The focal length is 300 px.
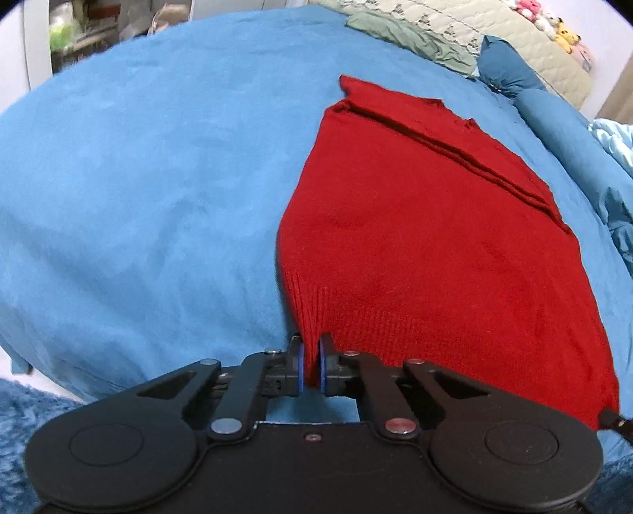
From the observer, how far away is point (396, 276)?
0.195 meters

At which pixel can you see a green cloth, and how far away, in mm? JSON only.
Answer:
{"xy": [412, 38], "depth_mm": 972}

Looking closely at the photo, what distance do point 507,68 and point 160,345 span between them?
188.7 centimetres

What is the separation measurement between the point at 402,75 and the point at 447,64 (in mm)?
774

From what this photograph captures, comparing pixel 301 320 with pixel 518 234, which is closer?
pixel 301 320

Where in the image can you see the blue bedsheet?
[138, 178]

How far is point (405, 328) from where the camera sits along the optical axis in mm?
171

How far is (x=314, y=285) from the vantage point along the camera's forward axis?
170 millimetres

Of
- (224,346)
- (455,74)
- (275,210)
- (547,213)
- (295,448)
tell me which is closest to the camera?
(295,448)

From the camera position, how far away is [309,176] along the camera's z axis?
23.7 cm

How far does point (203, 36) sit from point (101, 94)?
299 millimetres

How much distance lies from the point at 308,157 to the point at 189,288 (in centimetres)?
16.5

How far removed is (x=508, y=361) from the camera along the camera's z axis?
17.3 centimetres

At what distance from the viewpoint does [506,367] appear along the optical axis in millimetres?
169

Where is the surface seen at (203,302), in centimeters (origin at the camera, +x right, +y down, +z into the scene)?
(-5.8, 1.6, 15.0)

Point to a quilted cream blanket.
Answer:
[514, 36]

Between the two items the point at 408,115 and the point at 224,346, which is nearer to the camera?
the point at 224,346

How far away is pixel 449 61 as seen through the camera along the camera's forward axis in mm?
989

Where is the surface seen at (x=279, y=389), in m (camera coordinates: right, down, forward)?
(-0.011, 0.042, 0.099)

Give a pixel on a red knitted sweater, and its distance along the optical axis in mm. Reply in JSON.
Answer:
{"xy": [416, 237], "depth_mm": 223}

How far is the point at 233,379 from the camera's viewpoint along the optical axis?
0.284 feet
